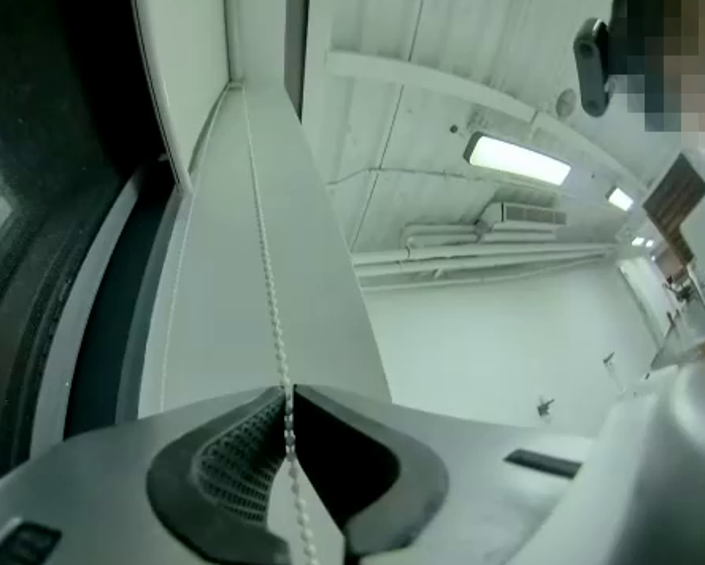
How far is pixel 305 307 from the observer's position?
25.1 centimetres

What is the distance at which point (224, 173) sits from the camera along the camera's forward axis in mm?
357

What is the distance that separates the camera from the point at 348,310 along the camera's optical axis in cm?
26.2

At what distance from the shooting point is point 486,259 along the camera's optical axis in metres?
2.512

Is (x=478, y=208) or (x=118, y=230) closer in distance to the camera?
(x=118, y=230)

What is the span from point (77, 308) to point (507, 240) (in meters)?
3.142

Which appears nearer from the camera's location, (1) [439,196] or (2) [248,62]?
(2) [248,62]

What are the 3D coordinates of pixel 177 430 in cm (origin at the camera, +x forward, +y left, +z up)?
(5.8, 5.4, -5.1)

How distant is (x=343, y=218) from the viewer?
6.849ft

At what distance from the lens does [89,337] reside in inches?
5.29

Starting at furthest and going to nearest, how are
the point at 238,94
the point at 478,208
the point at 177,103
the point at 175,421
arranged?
the point at 478,208
the point at 238,94
the point at 177,103
the point at 175,421

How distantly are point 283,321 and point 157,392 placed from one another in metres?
0.143

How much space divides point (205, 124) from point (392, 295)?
2251mm

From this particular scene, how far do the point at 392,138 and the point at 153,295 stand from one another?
1.773m

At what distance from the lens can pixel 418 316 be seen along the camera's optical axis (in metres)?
2.426

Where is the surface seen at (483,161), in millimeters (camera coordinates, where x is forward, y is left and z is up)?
(1469, -905, 782)

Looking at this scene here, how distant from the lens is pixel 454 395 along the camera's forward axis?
6.844 feet
